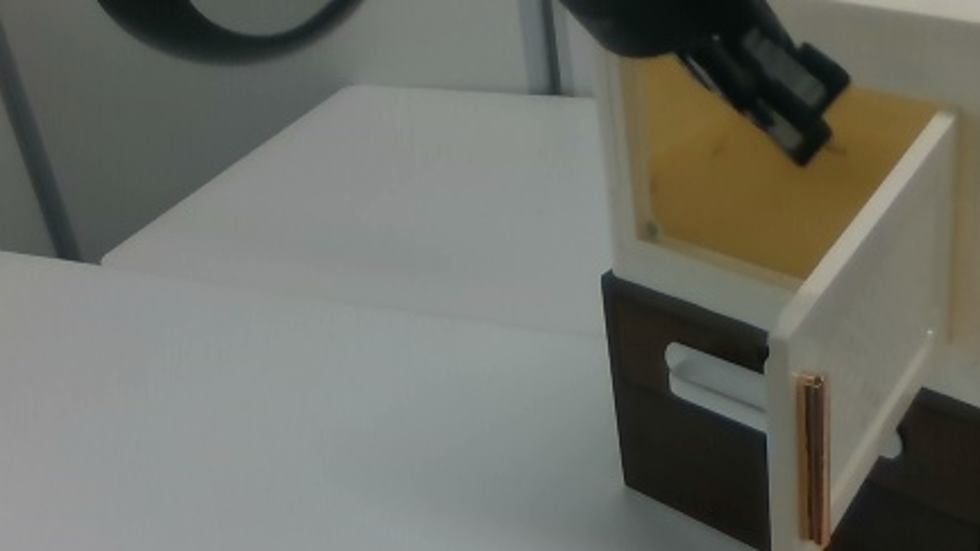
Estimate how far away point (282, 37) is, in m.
0.412
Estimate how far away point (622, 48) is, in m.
0.507
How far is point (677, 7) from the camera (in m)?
0.483
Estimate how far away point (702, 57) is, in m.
0.528
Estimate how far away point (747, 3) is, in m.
0.496
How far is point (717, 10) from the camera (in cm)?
49.0
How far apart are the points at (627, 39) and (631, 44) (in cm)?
0.3
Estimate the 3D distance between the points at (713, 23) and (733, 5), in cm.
0.9
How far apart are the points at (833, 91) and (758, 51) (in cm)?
3.2
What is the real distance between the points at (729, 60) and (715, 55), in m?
0.013
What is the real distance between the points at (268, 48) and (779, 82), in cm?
20.0
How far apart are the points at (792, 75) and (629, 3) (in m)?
0.072
